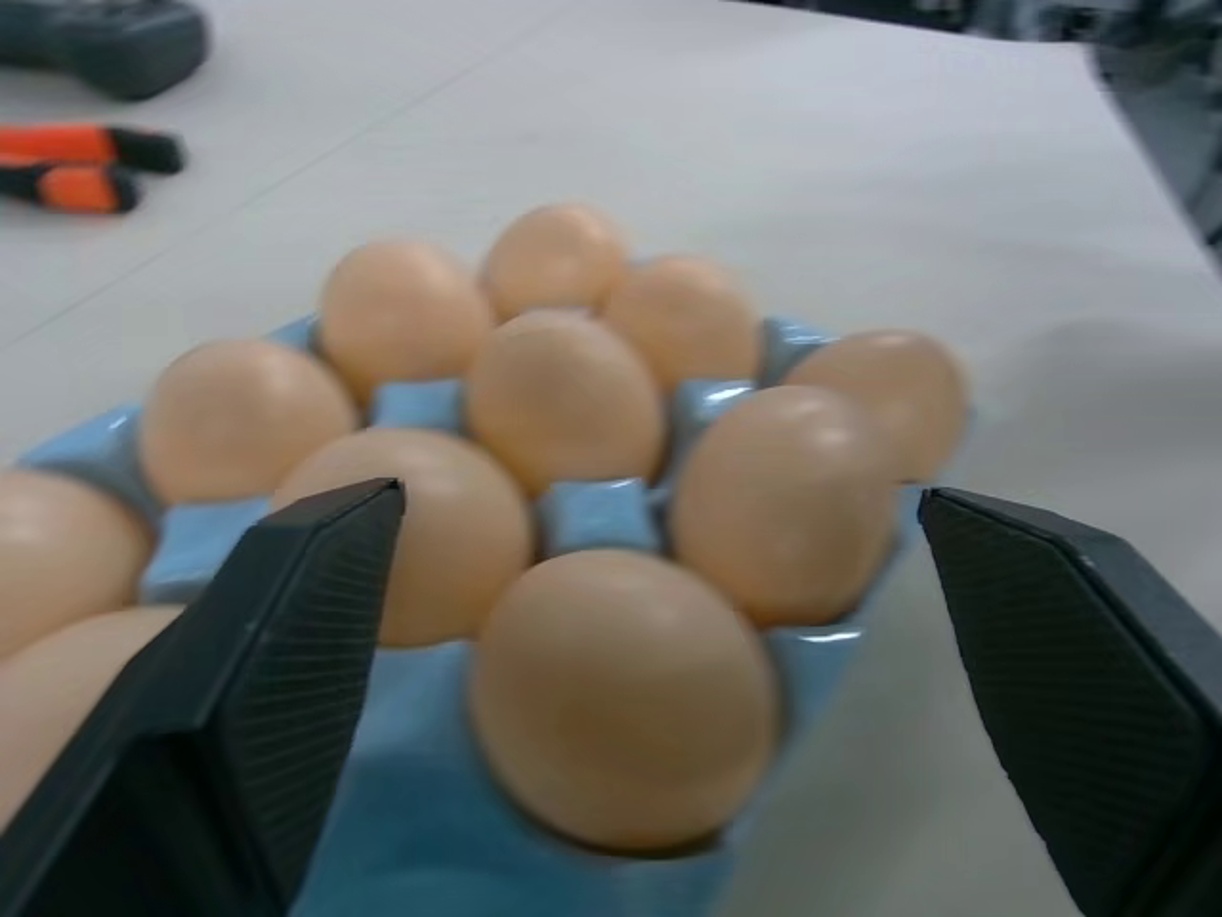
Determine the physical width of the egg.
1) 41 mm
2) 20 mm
1) 41 mm
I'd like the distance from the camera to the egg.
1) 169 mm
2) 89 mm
2) 89 mm
